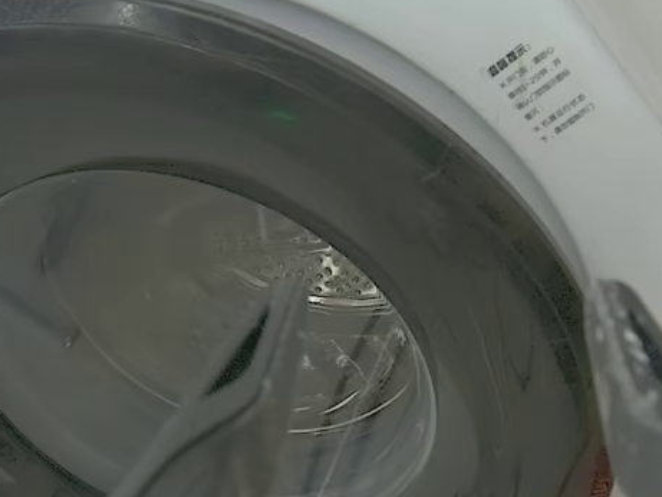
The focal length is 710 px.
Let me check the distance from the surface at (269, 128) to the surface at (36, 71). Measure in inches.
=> approx. 4.1 in
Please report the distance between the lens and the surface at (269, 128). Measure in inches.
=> approx. 12.2 in
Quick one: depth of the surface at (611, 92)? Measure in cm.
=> approx. 31.4 cm
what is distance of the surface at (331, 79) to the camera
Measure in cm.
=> approx. 28.4 cm
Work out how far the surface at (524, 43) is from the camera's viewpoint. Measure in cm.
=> approx. 31.2 cm
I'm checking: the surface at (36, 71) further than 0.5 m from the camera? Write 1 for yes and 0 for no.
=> 0
